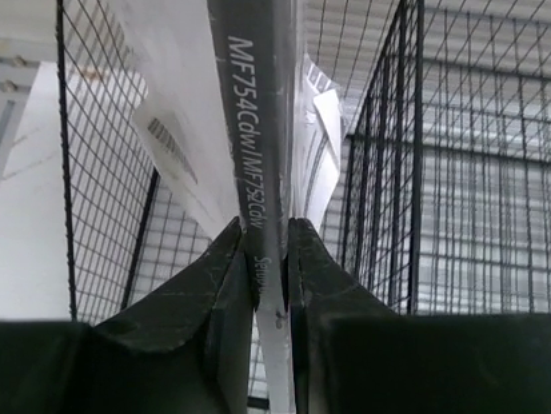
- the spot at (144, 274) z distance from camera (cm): 46.5
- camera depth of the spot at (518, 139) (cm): 49.5
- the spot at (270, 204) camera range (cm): 11.7
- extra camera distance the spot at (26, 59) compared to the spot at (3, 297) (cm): 8.1
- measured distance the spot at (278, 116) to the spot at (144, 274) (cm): 39.3
